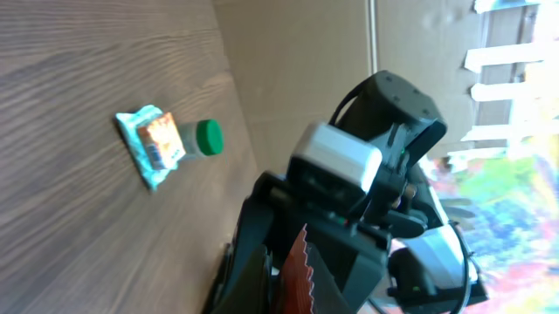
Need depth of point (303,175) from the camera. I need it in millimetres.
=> 159
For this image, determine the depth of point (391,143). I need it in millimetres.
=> 203
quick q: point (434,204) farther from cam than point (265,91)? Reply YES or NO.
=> NO
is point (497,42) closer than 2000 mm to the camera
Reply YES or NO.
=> YES
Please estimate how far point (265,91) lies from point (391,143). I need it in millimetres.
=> 747
